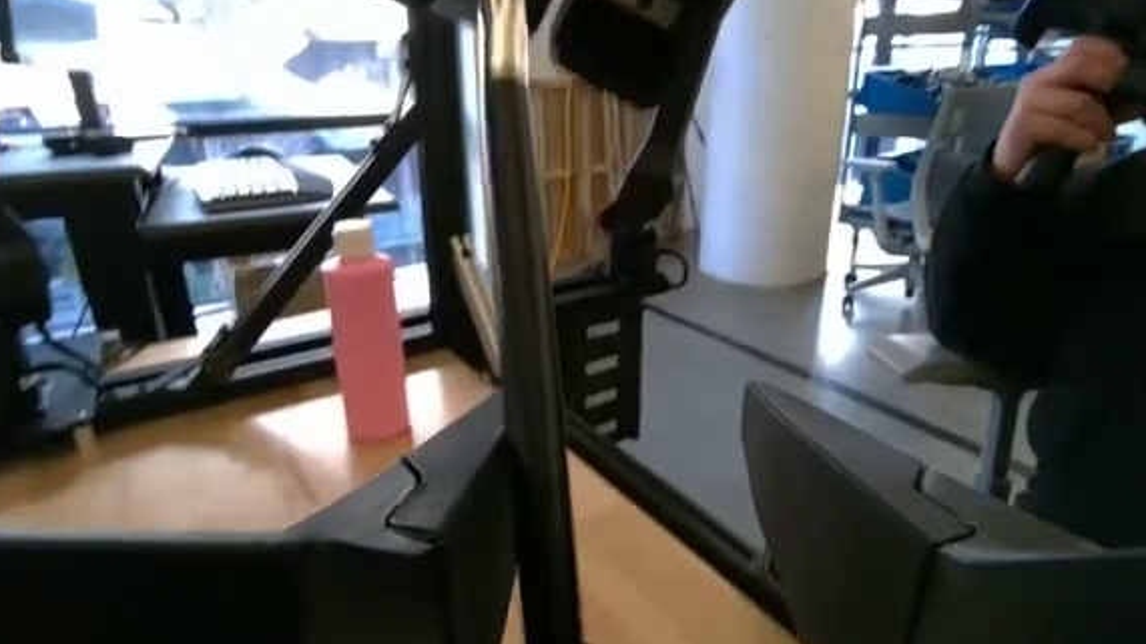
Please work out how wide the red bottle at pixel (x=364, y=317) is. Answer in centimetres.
approximately 4.7 cm
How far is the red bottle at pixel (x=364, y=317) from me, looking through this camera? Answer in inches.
approximately 18.1 in
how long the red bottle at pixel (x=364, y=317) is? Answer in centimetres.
approximately 16.5 cm
